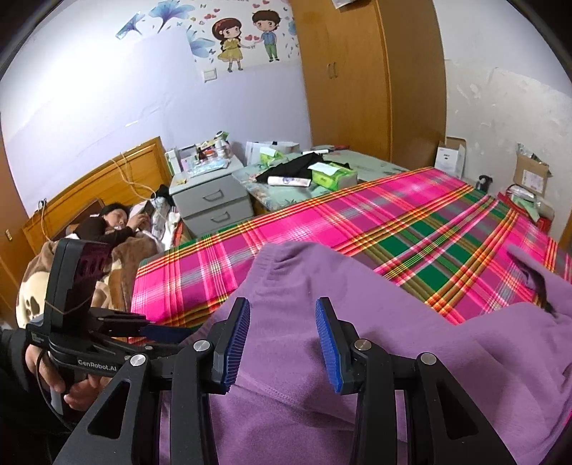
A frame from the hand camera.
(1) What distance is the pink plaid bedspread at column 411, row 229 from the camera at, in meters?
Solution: Around 0.310 meters.
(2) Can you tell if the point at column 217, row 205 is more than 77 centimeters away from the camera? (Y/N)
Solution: Y.
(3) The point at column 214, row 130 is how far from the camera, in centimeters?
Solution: It's about 128.5 centimeters away.
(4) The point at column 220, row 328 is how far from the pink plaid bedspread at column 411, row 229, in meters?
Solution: Best guess: 0.321 meters.
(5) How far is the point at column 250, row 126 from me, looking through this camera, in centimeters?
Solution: It's about 136.6 centimeters away.
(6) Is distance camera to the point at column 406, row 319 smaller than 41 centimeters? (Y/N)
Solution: Y.
